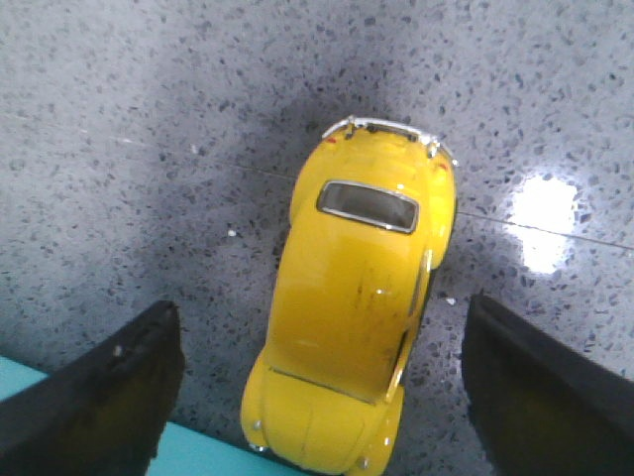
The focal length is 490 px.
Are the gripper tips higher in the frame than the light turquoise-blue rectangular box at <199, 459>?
Yes
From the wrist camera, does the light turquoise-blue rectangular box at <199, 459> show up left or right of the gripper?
left
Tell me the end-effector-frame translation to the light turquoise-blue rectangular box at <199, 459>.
0.037 metres to the left / 0.055 metres down / 0.023 metres forward
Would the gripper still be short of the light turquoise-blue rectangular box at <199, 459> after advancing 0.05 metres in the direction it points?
No
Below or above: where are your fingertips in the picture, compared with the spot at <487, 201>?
Below
